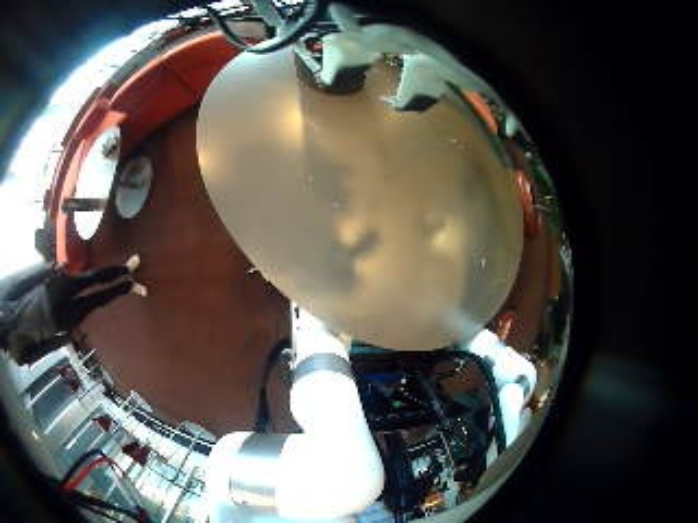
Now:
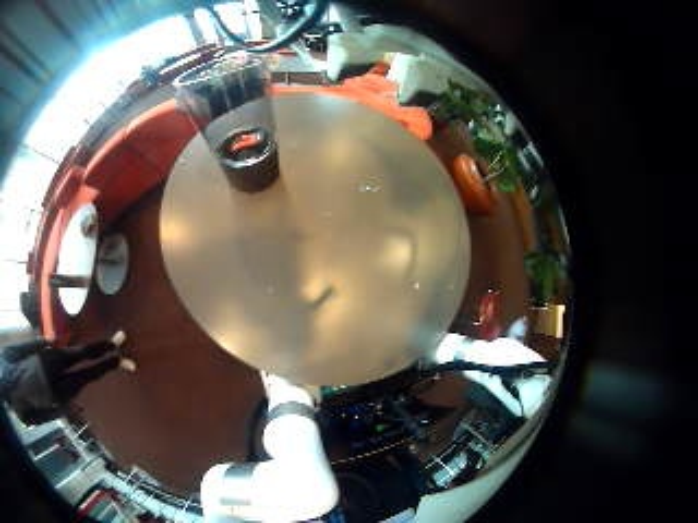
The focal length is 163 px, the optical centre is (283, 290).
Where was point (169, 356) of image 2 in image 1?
[182, 285]
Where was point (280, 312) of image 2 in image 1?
[337, 241]
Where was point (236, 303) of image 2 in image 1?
[283, 218]
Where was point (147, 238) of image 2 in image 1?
[171, 163]
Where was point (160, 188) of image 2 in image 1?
[193, 113]
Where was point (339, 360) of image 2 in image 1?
[386, 317]
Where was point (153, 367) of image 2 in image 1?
[166, 294]
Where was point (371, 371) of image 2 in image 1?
[412, 339]
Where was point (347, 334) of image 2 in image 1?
[405, 289]
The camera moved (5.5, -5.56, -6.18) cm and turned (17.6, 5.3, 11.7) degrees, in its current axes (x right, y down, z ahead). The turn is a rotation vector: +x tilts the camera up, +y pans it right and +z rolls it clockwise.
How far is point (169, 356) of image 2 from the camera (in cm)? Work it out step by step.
Match in image 1: (182, 285)
Lens distortion: too large to triangulate
Estimated depth ~ 110.0 cm
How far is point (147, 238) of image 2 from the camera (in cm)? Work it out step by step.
Match in image 1: (171, 163)
Lens distortion: too large to triangulate
Estimated depth ~ 112.1 cm
